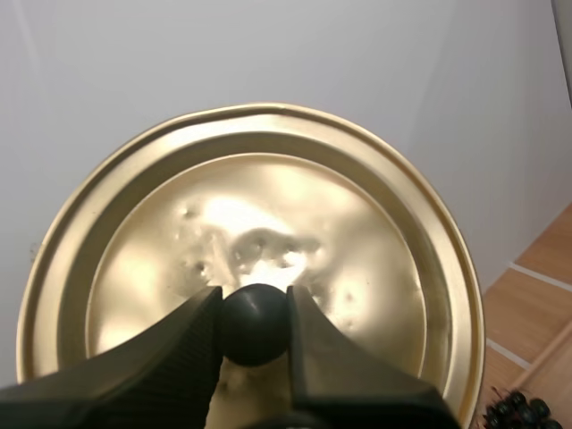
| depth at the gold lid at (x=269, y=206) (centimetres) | 14 |
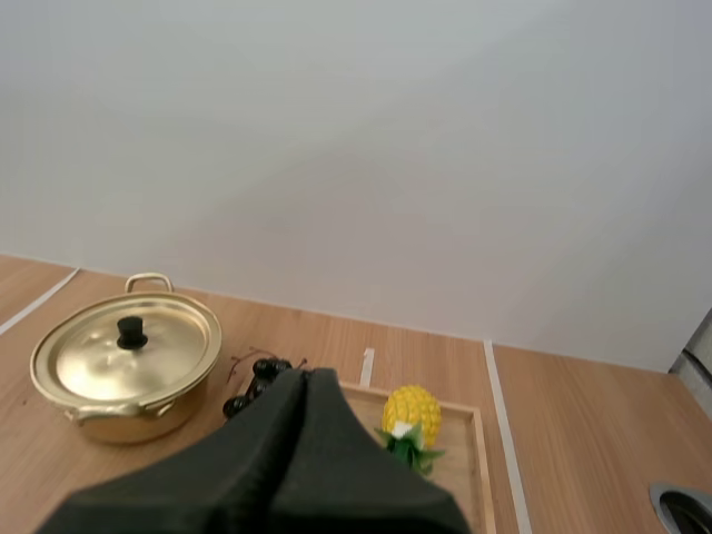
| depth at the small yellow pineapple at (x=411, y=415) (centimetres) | 40 |
